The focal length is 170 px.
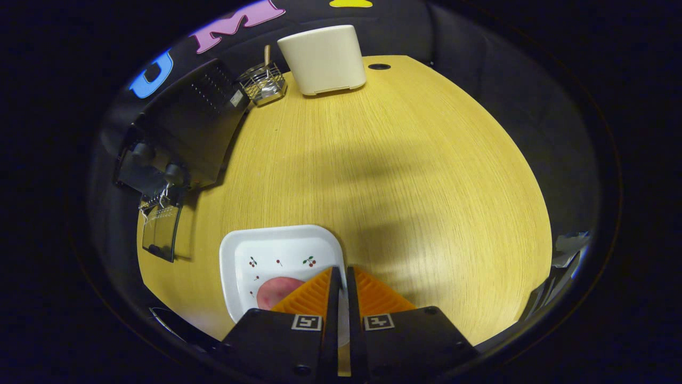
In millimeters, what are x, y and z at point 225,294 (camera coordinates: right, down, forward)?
(-142, 129, 137)

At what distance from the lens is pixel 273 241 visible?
0.554ft

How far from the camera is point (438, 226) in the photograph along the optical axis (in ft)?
0.473

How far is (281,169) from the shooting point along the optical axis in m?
0.206

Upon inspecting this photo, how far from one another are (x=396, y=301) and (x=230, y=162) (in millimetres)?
306

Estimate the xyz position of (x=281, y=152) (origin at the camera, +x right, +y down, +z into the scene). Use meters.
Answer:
(-0.087, -0.073, 0.220)

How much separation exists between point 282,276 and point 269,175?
5.49 inches

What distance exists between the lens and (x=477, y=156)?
16.2 cm

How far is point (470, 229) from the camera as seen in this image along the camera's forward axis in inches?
5.35

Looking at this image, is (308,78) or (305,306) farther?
(308,78)

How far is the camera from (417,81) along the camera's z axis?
0.247m

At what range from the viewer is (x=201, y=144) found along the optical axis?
0.173 metres

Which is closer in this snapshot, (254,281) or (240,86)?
(254,281)

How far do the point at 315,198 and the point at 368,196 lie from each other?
0.055 metres

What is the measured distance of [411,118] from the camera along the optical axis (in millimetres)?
203

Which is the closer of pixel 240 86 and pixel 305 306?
pixel 305 306

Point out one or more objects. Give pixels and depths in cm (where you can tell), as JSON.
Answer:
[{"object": "cream-white rounded container", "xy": [323, 58]}, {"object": "black toaster oven", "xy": [192, 125]}, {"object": "white square plate", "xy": [279, 250], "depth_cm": 16.4}, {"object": "small wire basket", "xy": [262, 82]}, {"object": "light wooden table", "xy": [383, 175], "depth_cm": 17.6}]

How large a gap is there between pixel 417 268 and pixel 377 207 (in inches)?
2.99
